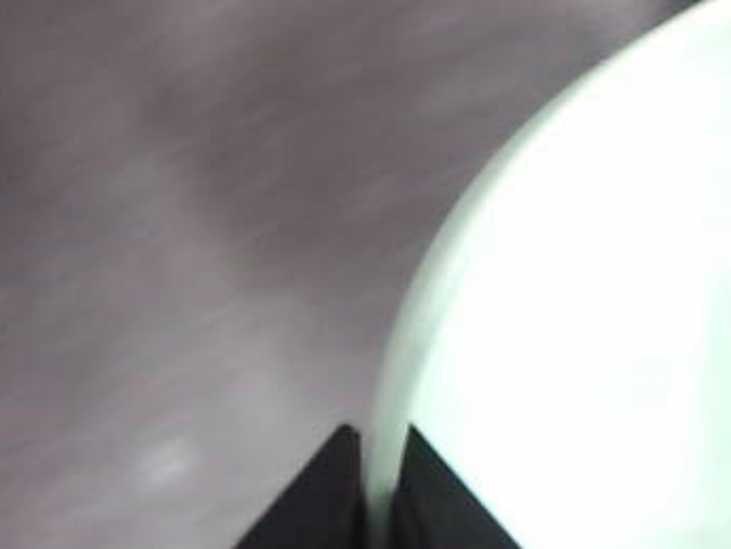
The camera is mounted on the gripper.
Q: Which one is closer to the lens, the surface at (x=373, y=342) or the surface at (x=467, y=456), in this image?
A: surface at (x=467, y=456)
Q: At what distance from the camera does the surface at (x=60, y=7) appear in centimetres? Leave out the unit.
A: 26.3
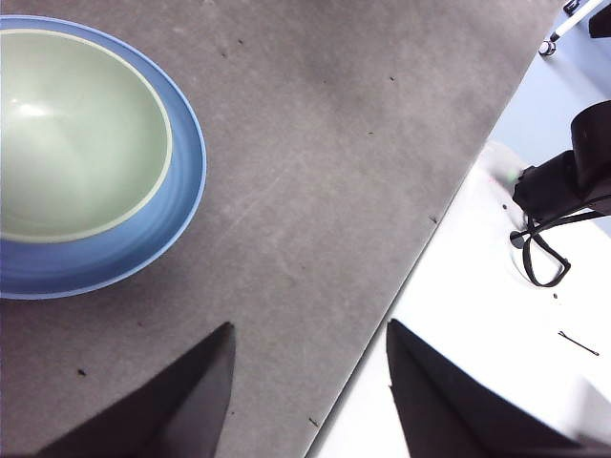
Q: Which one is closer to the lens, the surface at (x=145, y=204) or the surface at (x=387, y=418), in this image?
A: surface at (x=145, y=204)
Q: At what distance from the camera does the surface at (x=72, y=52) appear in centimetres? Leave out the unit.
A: 26.1
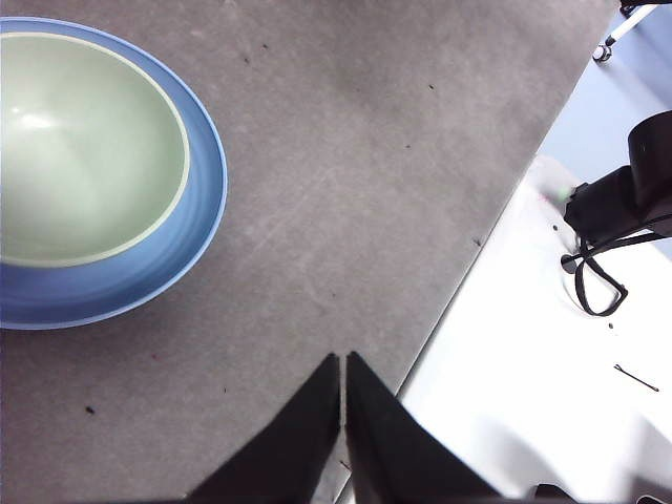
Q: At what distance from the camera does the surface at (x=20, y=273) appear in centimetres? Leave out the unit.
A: 23.9
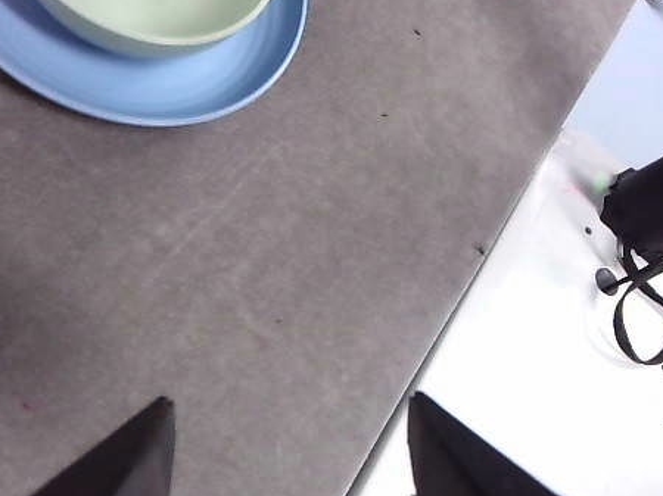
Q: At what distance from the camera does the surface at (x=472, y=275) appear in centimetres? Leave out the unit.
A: 42.5
